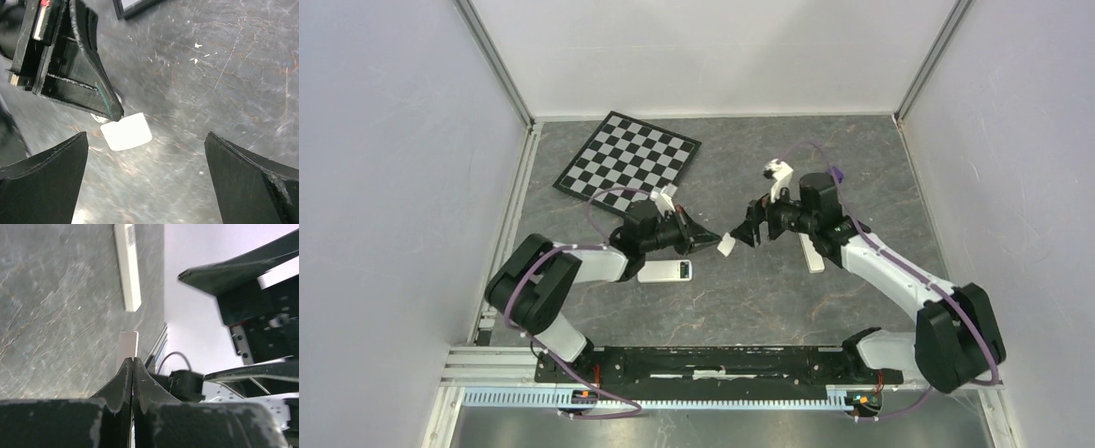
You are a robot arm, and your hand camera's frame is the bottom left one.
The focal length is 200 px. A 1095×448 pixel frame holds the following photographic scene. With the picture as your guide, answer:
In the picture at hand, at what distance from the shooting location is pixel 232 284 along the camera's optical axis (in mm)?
217

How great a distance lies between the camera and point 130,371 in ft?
0.367

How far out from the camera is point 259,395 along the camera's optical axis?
0.200 m

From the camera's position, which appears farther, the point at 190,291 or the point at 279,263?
the point at 190,291

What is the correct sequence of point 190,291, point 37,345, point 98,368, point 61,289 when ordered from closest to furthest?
point 37,345 → point 61,289 → point 98,368 → point 190,291

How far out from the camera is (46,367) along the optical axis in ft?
0.659

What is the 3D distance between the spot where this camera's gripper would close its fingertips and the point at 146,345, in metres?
0.401

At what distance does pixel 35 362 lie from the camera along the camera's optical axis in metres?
0.186

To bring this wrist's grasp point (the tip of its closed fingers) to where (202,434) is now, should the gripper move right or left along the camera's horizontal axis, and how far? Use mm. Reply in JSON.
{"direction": "right", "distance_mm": 21}

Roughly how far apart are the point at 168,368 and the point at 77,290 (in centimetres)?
68.9

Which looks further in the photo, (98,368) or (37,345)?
(98,368)

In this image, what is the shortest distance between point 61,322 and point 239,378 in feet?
0.597

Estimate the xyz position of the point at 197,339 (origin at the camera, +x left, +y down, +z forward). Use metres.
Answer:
(-0.181, 0.015, 0.779)

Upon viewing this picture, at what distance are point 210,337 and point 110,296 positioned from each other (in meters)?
0.531

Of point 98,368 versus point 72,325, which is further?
point 98,368

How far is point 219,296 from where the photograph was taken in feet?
0.779

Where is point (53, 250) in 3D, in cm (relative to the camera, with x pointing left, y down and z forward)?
(9.6, -8.5, 19.4)

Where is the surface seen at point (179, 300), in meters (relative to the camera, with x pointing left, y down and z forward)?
(-0.103, -0.126, 0.721)

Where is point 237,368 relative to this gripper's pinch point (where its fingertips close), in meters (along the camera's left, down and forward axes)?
(-0.079, 0.006, 0.009)

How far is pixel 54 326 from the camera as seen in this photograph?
20.6 centimetres

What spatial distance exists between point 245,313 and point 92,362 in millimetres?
207

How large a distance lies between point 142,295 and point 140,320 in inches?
2.31

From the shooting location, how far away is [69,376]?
0.240 m

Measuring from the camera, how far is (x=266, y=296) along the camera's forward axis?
0.696 ft

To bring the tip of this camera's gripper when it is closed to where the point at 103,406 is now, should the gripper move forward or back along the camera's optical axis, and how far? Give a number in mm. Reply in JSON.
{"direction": "back", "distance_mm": 112}

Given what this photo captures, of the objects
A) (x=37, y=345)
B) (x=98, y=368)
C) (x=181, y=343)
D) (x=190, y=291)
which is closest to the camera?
(x=37, y=345)

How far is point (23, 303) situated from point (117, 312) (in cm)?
19.3
